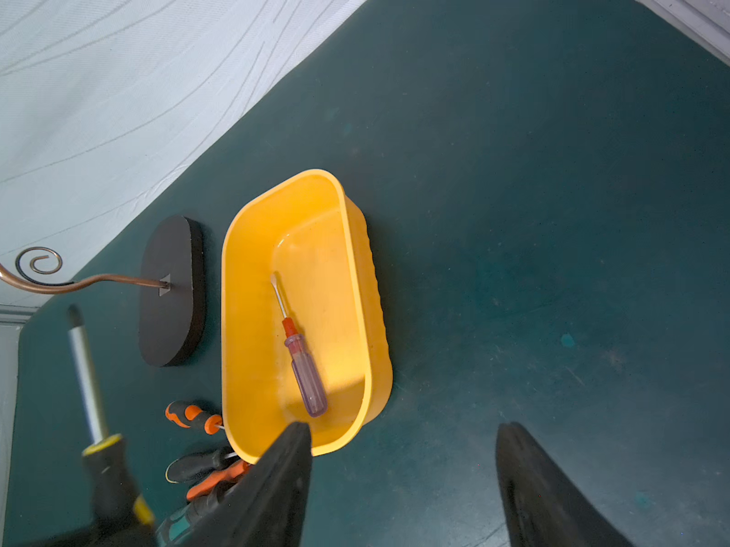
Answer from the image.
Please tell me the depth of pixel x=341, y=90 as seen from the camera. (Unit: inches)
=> about 17.0 in
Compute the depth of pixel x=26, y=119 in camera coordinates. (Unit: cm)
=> about 45.0 cm
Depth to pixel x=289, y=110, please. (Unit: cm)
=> about 47.6 cm
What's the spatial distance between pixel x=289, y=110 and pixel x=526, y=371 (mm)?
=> about 458 mm
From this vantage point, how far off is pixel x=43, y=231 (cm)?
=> about 58.1 cm
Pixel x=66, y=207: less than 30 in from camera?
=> yes
